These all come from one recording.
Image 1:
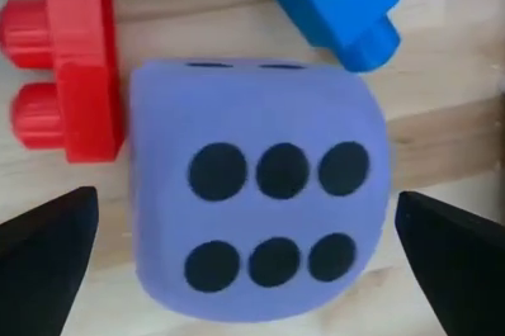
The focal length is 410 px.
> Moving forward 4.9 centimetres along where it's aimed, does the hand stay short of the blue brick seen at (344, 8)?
Yep.
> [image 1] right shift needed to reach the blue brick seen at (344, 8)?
Yep.
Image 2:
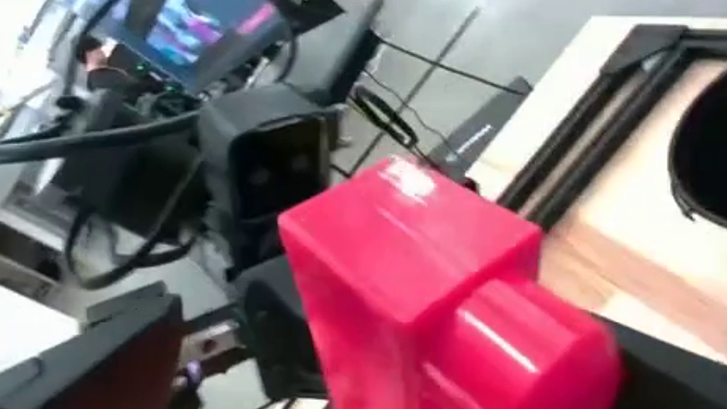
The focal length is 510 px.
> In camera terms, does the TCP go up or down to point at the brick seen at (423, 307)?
Camera frame says up.
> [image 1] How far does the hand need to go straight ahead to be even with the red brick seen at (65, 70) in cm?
Approximately 4.6 centimetres.
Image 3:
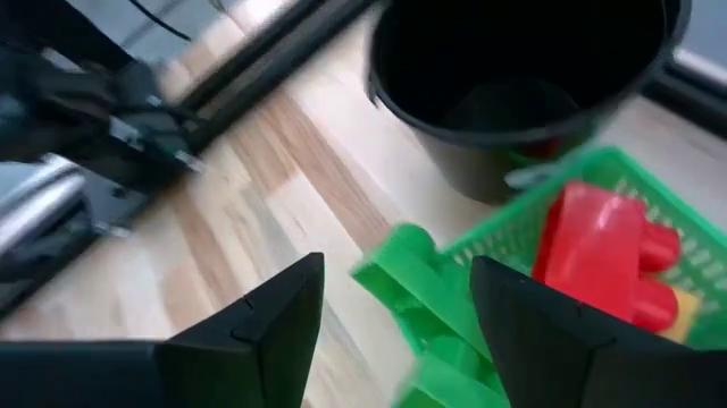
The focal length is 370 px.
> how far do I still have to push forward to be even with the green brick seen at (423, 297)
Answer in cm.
Looks like 5.3 centimetres.
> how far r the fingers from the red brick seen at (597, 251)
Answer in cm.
Roughly 11.6 centimetres.
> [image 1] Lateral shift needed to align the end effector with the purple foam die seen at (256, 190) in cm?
Should be 0.2 centimetres right.
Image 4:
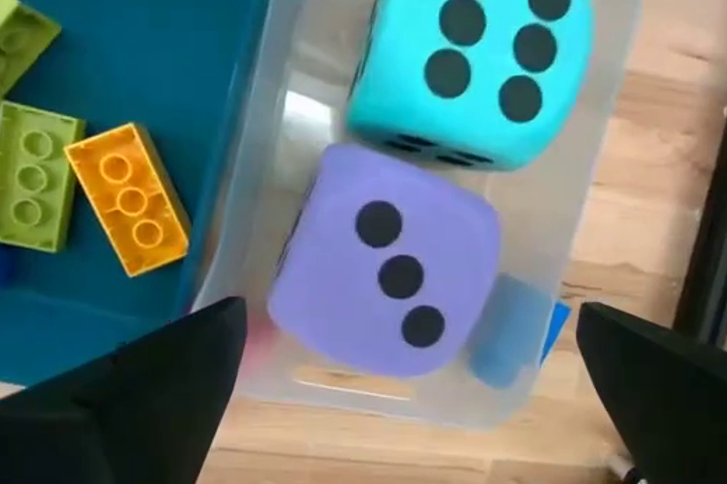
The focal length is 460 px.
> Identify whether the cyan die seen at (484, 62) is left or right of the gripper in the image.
Should be right.
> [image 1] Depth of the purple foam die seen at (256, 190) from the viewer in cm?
It's 11.5 centimetres away.
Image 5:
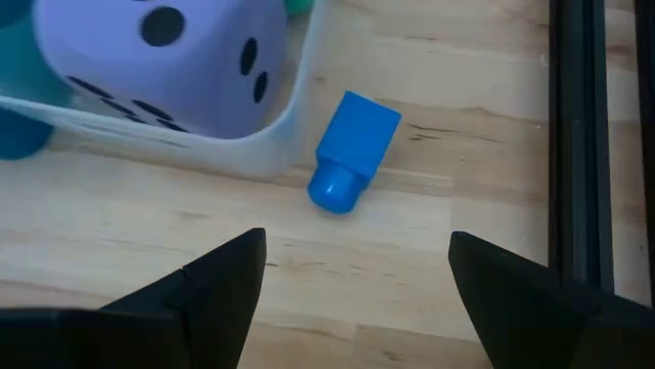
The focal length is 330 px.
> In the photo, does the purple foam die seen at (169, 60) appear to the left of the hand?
Yep.
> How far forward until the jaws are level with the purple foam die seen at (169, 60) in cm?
3.4 centimetres forward.
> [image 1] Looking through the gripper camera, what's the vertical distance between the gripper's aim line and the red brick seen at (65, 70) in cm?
2.6 centimetres up relative to the gripper axis.
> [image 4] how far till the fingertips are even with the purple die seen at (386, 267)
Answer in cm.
The purple die seen at (386, 267) is 5.6 centimetres ahead.
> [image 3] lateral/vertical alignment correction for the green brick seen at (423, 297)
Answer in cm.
Jog 1.7 centimetres right and 4.7 centimetres down.
